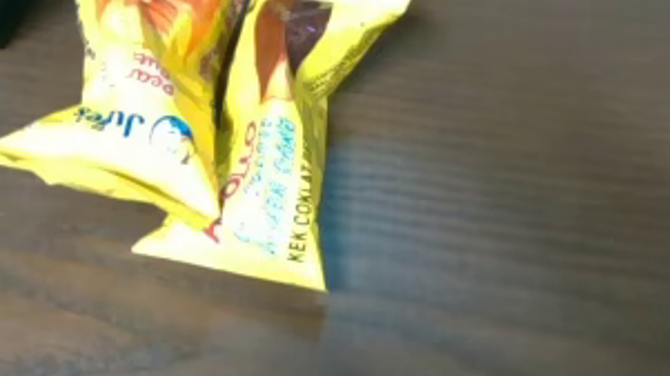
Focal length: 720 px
Now determine: the spot at [573, 256] or the spot at [608, 85], which is farther from the camera?
A. the spot at [573, 256]
B. the spot at [608, 85]

B.

Quick one: the spot at [25, 134] nearer the lens than the spot at [424, 56]?
A. No
B. Yes

B.

Tell me the distance from the viewpoint to the spot at [110, 107].
A. 3 inches
B. 7 inches
C. 5 inches

B.

